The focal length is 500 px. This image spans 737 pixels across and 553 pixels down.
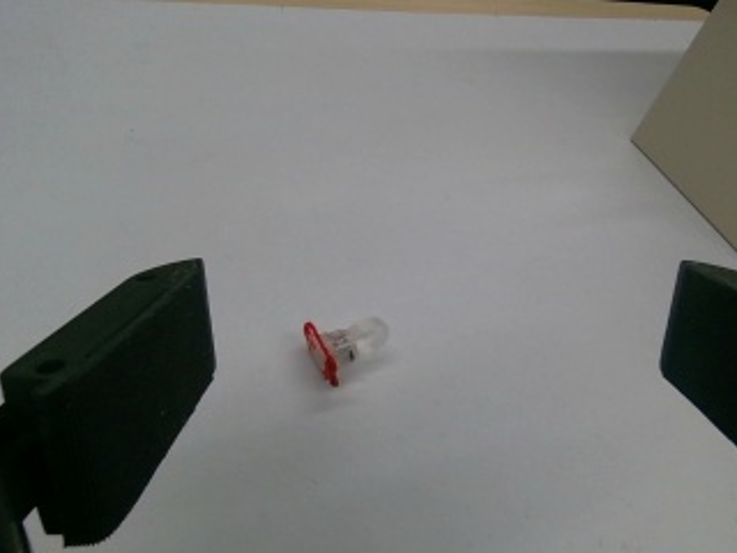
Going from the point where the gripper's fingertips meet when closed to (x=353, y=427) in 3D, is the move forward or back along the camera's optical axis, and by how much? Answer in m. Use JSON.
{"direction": "forward", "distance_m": 0.084}

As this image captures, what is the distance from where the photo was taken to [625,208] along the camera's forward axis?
0.306 metres

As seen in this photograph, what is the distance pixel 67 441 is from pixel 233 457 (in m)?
0.126

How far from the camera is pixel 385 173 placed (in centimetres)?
29.0

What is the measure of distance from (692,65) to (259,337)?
0.320 m

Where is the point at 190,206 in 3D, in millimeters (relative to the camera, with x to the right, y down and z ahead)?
(-87, -35, 252)

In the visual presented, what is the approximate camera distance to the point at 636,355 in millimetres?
235

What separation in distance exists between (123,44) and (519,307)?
294 millimetres

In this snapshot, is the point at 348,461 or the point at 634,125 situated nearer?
the point at 348,461

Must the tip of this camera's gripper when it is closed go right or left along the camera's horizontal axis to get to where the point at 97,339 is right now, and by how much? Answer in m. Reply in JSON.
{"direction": "left", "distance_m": 0.055}

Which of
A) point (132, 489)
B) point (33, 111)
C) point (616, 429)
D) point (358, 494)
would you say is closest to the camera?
point (132, 489)

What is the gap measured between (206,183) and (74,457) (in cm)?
21.6

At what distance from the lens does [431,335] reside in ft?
0.740

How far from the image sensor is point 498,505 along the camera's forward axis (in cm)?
18.3

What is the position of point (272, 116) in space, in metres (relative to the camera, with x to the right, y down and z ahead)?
(-0.057, -0.097, 0.306)

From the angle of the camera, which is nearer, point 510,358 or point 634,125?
point 510,358

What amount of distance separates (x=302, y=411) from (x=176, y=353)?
117mm

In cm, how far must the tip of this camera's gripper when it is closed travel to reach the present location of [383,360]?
11.0

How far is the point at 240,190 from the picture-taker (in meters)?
0.264

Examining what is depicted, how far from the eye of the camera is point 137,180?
0.845ft

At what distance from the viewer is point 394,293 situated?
23.7 cm

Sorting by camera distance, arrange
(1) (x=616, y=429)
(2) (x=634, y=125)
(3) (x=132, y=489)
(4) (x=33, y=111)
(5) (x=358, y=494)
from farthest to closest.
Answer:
(2) (x=634, y=125) > (4) (x=33, y=111) > (1) (x=616, y=429) > (5) (x=358, y=494) > (3) (x=132, y=489)

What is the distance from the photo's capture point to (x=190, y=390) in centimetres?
9.0

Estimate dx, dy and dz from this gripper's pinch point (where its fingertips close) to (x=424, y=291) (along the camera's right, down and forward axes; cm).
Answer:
(0.9, 0.5, 13.0)

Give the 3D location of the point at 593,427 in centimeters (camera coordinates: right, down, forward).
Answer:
(9.7, 6.5, 20.8)

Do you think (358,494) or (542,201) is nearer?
(358,494)

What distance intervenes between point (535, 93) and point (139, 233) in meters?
0.298
